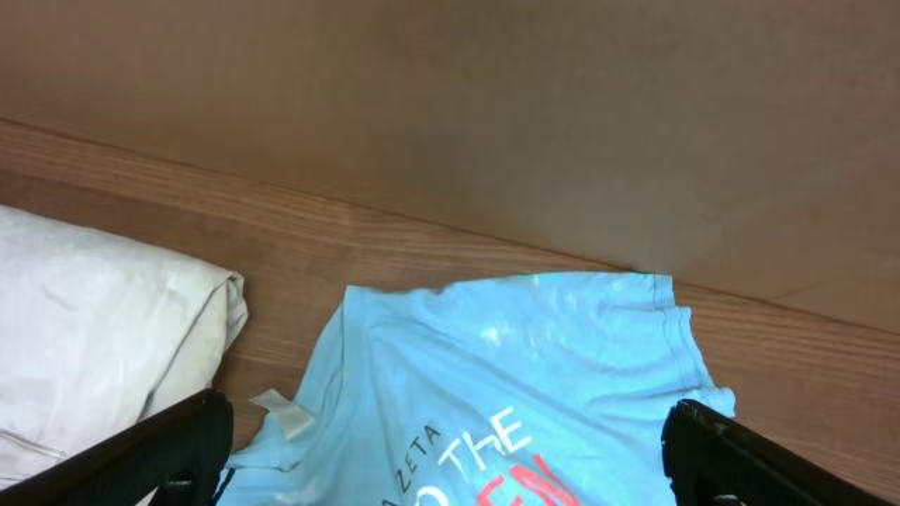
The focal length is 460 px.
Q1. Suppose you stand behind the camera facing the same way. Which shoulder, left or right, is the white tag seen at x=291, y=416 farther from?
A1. right

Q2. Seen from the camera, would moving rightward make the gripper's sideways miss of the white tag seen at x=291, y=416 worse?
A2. yes

